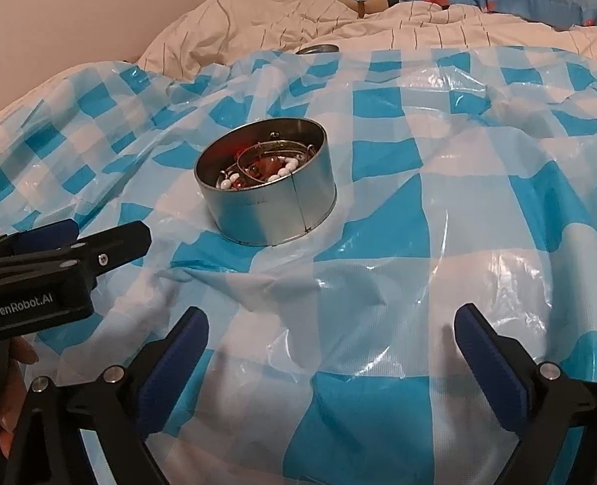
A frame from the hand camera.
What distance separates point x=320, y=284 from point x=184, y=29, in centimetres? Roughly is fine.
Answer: 81 cm
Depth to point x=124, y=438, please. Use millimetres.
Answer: 47 mm
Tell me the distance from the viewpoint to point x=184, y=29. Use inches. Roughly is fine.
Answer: 24 in
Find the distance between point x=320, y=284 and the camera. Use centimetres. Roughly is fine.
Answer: 14 cm
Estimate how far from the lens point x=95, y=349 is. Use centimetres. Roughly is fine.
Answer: 16 cm
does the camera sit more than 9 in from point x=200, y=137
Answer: yes
